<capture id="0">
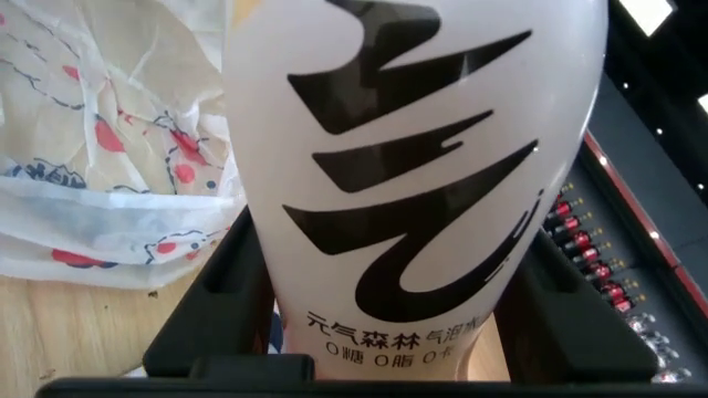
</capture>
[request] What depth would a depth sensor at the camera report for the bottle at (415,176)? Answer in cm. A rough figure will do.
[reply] It's 6 centimetres away.
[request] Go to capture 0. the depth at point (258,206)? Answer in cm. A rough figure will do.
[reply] Looks like 7 centimetres.
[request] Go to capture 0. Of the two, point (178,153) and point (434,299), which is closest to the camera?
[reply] Point (434,299) is nearer.
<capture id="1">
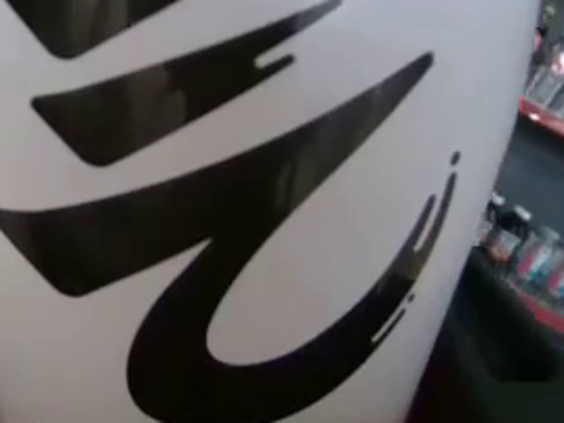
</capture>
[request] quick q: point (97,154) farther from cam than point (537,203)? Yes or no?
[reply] No.
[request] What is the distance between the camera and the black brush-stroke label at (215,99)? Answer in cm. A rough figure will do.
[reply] Its depth is about 6 centimetres.
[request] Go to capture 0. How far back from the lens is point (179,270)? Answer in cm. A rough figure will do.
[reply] Roughly 23 centimetres from the viewpoint.
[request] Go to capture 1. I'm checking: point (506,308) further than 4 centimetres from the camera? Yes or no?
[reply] Yes.
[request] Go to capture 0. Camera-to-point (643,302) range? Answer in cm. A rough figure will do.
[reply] It's roughly 148 centimetres from the lens.
